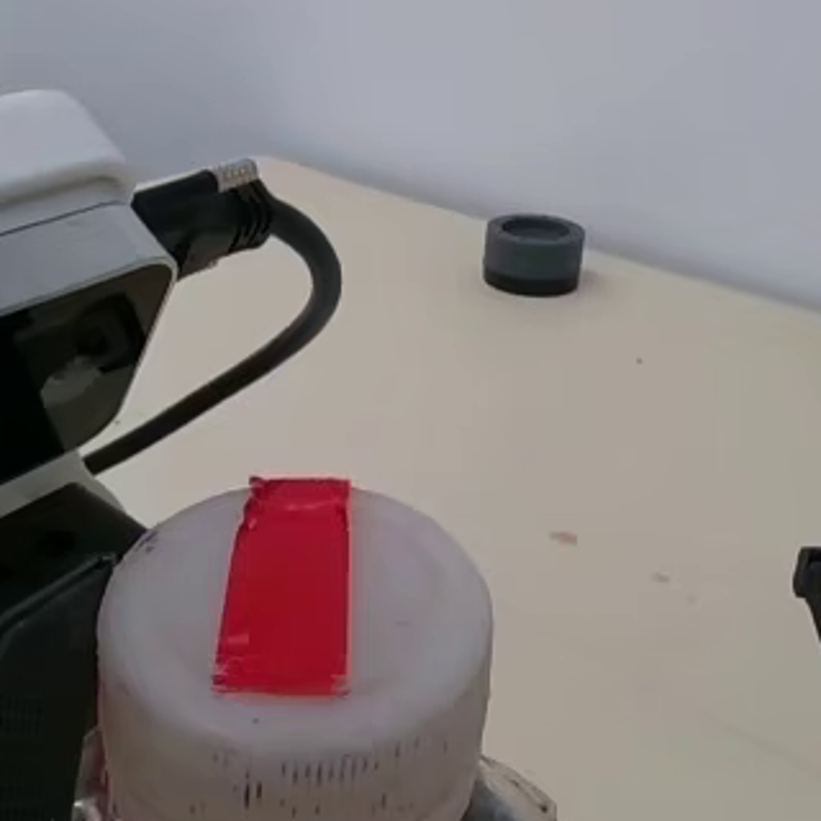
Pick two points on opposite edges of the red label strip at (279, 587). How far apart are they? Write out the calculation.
Real size ≈ 1.2 cm
Edge pixels: (228, 587), (348, 589)
Size in pixels = √((348 − 228)² + (589 − 587)²) = 120 px
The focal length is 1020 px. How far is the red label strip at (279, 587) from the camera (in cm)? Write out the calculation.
Depth = focal length × real size / size in pixels = 1020 × 1.2 / 120 = 10.2 cm
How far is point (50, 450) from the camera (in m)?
0.15
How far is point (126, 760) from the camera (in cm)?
9.8
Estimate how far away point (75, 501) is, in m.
0.16
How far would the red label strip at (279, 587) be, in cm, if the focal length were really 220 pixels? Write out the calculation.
Depth = focal length × real size / size in pixels = 220 × 1.2 / 120 = 2.2 cm
